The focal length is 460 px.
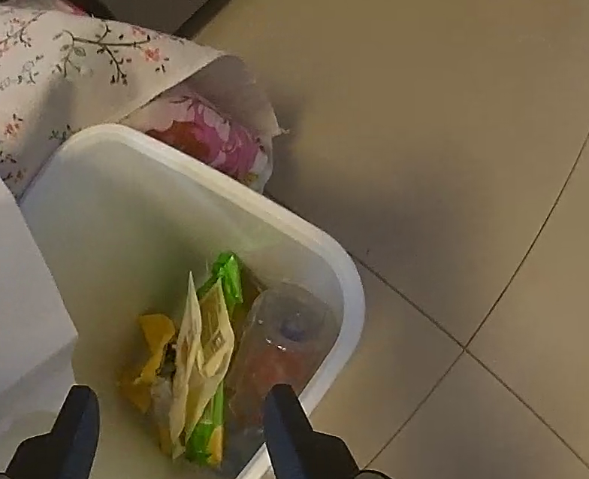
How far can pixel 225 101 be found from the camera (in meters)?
0.37

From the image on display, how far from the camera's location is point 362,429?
1.421ft

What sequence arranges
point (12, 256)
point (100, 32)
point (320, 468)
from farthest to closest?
1. point (100, 32)
2. point (12, 256)
3. point (320, 468)

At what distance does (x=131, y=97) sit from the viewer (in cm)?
27.9

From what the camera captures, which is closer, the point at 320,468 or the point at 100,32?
the point at 320,468

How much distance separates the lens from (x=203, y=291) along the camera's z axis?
39.1 cm

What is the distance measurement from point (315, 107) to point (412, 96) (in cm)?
12.2

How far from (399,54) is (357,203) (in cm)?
22.3

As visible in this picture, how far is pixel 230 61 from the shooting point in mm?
322

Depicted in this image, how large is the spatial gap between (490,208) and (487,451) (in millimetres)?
254

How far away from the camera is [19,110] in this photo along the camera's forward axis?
22.7 cm

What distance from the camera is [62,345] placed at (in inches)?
8.60

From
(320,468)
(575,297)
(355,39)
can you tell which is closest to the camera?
(320,468)

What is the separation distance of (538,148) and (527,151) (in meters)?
0.02

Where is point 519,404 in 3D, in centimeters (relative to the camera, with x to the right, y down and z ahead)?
(24.1, 15.8, 41.8)

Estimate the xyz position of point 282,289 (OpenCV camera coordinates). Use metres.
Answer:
(-0.008, 0.034, 0.318)

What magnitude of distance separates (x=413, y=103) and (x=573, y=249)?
10.03 inches

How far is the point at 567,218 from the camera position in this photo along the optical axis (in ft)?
1.55

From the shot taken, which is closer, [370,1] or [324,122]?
[324,122]

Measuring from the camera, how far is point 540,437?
0.40 metres

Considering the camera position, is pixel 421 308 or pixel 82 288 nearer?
pixel 82 288

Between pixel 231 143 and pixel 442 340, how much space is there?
0.28 m

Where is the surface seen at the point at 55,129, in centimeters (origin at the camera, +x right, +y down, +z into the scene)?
(-14.2, -7.0, 25.0)
